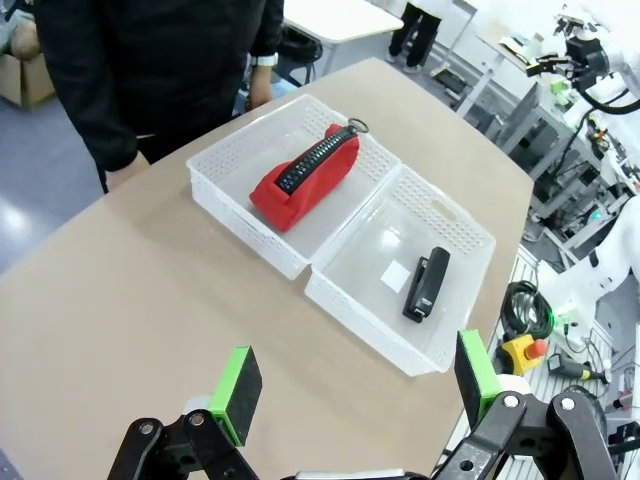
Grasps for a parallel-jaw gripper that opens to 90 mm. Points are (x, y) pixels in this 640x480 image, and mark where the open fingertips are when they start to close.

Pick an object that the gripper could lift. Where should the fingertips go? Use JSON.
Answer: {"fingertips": [[413, 259], [437, 303]]}

